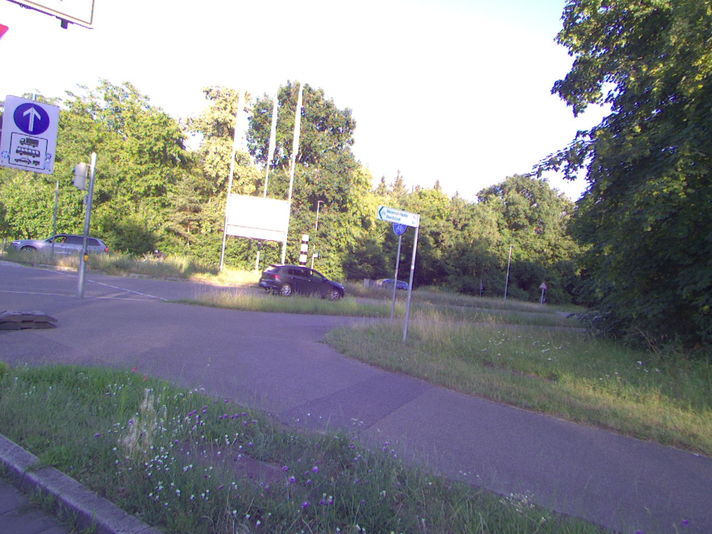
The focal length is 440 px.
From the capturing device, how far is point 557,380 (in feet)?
24.4

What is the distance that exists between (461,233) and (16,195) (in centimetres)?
5376

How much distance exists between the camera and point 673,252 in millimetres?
8877

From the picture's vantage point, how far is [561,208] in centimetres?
7978

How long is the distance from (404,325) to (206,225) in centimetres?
3817

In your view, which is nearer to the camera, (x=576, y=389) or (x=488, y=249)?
(x=576, y=389)

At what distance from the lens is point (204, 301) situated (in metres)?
12.7

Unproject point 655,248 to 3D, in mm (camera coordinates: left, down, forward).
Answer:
(-6887, -417, 10467)

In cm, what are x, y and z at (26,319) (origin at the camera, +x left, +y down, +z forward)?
(495, 76, 636)

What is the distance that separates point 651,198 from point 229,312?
9.58 metres

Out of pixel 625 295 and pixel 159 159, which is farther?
pixel 159 159

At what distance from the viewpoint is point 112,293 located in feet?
42.3

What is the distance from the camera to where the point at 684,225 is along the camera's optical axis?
8475mm

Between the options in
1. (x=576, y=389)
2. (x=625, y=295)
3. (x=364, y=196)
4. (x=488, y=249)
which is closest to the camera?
(x=576, y=389)

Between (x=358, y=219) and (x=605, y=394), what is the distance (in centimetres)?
5435

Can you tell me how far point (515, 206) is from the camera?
73.6m

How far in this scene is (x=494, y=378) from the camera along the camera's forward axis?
6635 mm

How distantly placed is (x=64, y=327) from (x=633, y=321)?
39.6 feet

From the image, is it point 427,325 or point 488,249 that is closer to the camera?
point 427,325

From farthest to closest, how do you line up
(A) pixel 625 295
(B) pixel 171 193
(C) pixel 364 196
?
(C) pixel 364 196, (B) pixel 171 193, (A) pixel 625 295

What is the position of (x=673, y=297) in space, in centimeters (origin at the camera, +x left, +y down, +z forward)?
(-655, 61, 939)

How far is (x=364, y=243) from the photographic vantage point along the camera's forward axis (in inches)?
2433

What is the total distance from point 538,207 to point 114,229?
203 feet
